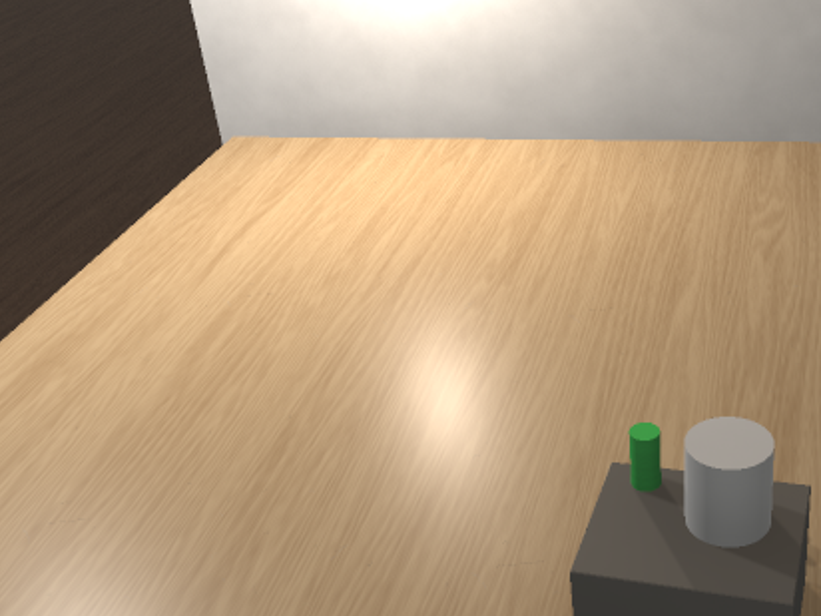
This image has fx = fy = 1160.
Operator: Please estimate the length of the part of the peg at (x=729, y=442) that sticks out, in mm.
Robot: 39
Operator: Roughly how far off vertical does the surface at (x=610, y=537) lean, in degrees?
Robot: 90
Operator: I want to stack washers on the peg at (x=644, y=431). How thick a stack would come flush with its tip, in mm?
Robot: 27
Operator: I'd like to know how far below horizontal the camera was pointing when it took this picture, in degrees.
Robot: 29
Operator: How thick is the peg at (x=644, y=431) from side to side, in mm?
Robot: 13
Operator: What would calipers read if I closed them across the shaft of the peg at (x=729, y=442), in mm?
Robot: 35
